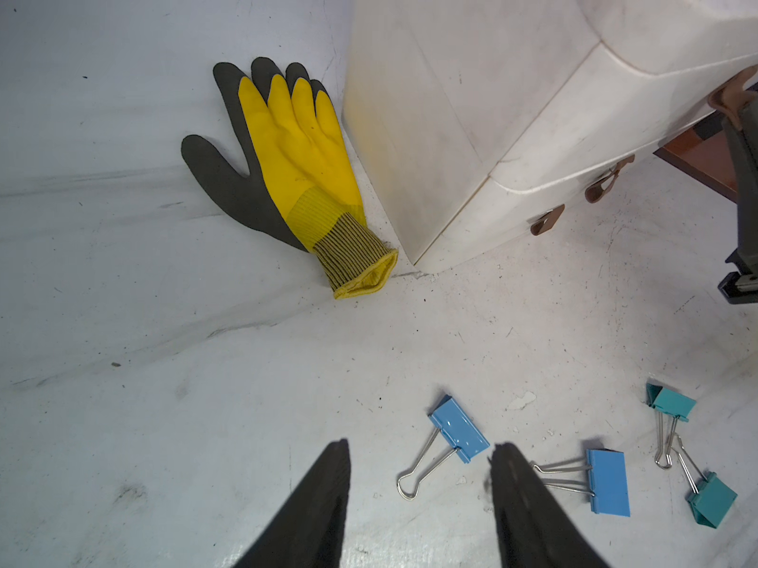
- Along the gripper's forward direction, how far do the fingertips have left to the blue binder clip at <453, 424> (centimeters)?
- Approximately 13.3 centimeters.
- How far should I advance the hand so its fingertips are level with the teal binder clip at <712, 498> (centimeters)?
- 14.4 centimeters more.
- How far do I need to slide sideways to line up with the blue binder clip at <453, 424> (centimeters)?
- Close to 2.4 centimeters to the right.
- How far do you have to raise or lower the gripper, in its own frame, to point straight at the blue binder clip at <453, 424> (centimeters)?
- Go 14.4 centimeters down.
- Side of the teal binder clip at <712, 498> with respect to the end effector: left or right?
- Should be right.
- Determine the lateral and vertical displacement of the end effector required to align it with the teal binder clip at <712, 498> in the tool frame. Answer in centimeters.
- Move the gripper 31.0 centimeters to the right and 26.4 centimeters down.
